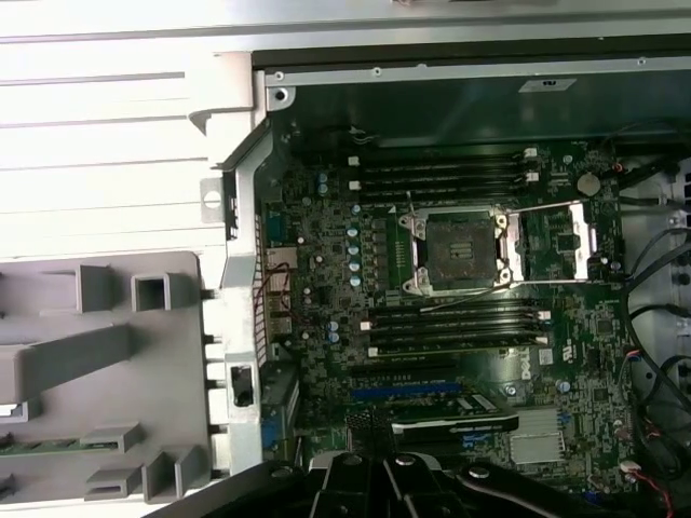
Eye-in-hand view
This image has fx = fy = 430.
> Tell me the distance from the viewpoint to the spot at (251, 435).
A: 209 millimeters
B: 474 millimeters
C: 315 millimeters
A: 209 millimeters
> Tell me the distance from the viewpoint to the spot at (153, 242).
A: 380 millimeters
B: 79 millimeters
C: 36 millimeters
D: 174 millimeters
A: 380 millimeters
> Tell me the distance from the viewpoint to the spot at (91, 381).
A: 693 millimeters
B: 1301 millimeters
C: 369 millimeters
D: 197 millimeters
C: 369 millimeters
